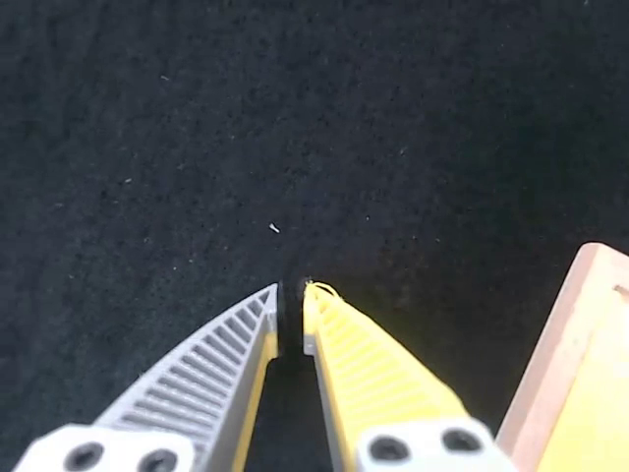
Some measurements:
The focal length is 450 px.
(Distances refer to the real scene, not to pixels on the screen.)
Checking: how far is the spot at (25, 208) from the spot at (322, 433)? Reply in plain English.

About 11 cm, straight-line.

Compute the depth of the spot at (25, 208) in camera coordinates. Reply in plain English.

It's 13 cm away.

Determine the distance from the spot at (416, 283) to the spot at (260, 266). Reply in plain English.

They're about 5 cm apart.

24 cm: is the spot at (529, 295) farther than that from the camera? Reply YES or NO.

NO

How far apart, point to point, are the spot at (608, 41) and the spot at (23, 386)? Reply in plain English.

Around 21 cm.

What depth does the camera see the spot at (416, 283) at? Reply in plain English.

Estimated at 14 cm.

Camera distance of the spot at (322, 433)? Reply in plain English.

I'd estimate 14 cm.

